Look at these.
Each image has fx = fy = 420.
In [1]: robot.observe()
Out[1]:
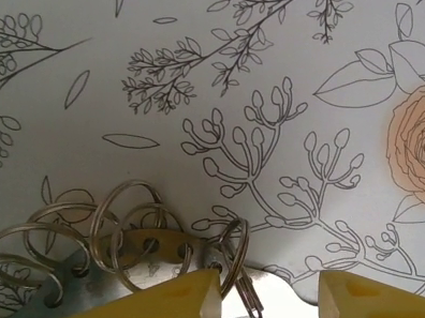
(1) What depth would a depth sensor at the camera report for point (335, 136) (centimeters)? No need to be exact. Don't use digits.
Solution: Twelve centimetres
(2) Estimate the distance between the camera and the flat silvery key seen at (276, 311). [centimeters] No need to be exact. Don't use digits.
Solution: Twelve centimetres
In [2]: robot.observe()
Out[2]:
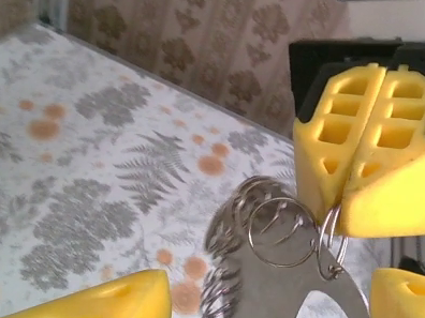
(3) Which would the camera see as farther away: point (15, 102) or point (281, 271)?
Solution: Point (15, 102)
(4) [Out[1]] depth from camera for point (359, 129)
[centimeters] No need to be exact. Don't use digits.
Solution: Twelve centimetres
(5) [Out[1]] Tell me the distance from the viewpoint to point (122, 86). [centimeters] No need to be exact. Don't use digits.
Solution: Eleven centimetres
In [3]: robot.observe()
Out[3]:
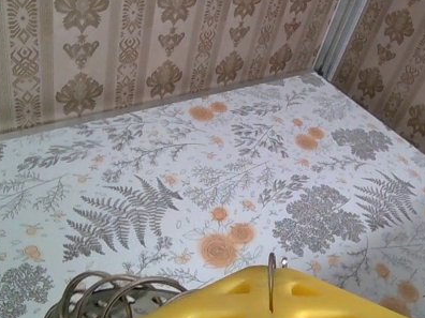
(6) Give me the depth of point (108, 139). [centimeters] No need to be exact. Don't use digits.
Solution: Sixty centimetres
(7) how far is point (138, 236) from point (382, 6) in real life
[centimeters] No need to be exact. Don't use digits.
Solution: Sixty-seven centimetres
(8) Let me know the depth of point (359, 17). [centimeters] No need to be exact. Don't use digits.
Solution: Eighty-six centimetres
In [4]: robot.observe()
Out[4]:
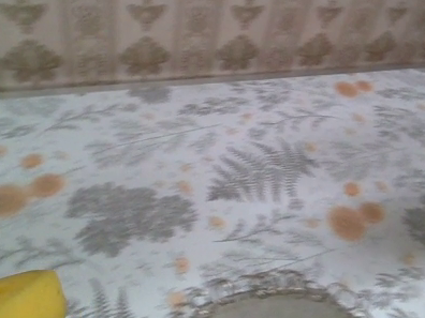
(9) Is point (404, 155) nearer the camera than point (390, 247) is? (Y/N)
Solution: N
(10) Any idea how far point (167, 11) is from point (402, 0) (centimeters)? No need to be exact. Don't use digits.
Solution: Forty centimetres
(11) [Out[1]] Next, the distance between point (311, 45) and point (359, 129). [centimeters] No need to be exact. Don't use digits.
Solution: Three centimetres
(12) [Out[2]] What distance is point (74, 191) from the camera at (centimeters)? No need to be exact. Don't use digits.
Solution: Fifty-five centimetres
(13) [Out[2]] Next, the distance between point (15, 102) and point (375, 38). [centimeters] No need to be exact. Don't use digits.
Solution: Fifty-seven centimetres
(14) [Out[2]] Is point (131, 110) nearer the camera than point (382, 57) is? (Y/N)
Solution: N
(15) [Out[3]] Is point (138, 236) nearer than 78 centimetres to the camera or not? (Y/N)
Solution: Y
